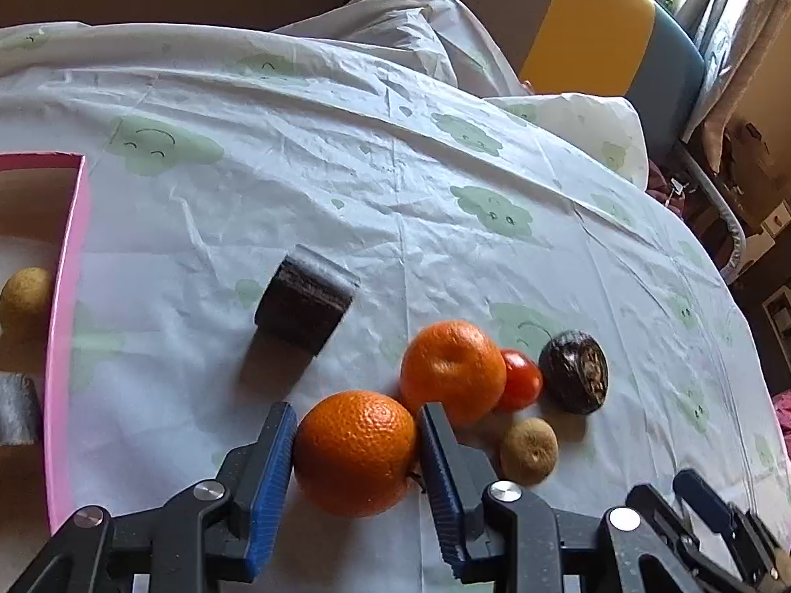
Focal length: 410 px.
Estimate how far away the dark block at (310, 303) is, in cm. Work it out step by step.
Real span ≈ 2.7 cm
Edge pixels: (270, 282), (341, 320)
Apparent span = √((341 - 270)² + (320 - 282)²) = 81 px
Depth = focal length × real span / apparent span = 410 × 2.7 / 81 = 13.7 cm
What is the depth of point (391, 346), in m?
0.17
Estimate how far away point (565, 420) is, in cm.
18.3
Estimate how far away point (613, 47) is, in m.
0.80
